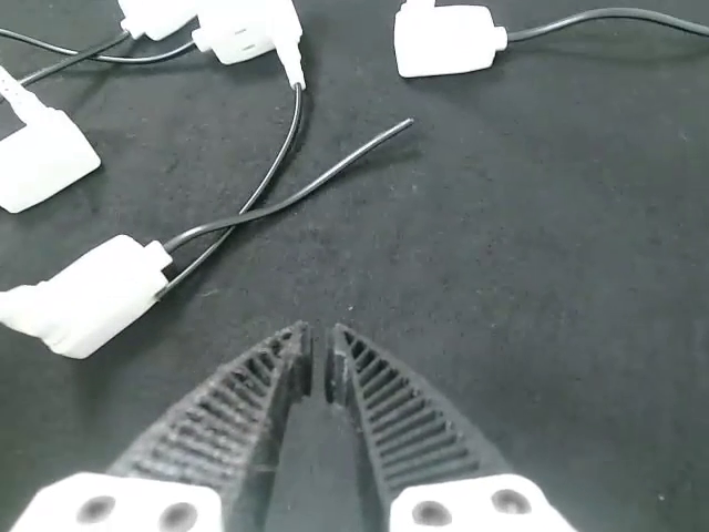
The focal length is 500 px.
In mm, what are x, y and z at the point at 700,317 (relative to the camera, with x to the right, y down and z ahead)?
(135, 23, 193)

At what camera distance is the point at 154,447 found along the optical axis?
0.283 feet

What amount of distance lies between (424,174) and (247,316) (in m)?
0.101

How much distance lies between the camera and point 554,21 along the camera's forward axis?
0.257 metres

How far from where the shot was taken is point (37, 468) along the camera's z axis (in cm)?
19.4

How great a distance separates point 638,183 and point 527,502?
0.187 metres

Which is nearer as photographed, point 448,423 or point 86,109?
point 448,423

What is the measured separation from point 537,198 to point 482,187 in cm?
2.4

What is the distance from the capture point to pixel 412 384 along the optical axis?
0.337 ft

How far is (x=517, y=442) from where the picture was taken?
181 mm

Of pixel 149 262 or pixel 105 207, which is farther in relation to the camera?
pixel 105 207

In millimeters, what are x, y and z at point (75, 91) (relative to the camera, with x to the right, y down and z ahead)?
(-145, -89, 270)

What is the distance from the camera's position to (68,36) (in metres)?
0.288

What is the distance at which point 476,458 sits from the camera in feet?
0.278

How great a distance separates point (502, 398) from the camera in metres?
0.188

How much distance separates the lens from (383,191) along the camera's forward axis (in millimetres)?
228

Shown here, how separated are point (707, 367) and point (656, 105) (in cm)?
12.0

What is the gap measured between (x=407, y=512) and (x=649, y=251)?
17.9 centimetres

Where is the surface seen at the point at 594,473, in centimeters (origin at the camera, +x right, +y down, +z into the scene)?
(8.5, 7.5, 17.5)

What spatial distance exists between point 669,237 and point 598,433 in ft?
0.285

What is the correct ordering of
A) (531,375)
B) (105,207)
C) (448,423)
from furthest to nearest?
(105,207) → (531,375) → (448,423)

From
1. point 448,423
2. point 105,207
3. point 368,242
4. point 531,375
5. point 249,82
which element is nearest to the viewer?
point 448,423
